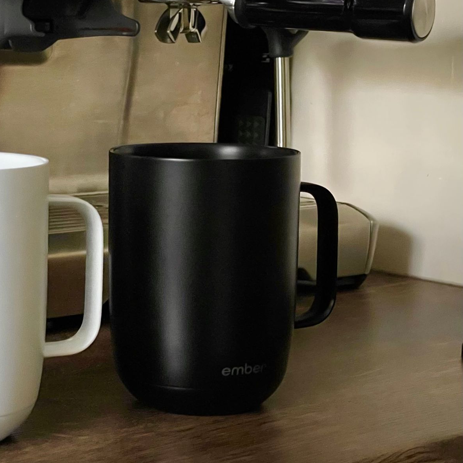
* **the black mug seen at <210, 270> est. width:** 9.2 cm
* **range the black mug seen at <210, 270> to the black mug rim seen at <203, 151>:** 7.2 cm
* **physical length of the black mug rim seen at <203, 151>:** 8.2 cm
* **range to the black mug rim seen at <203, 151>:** 62.2 cm
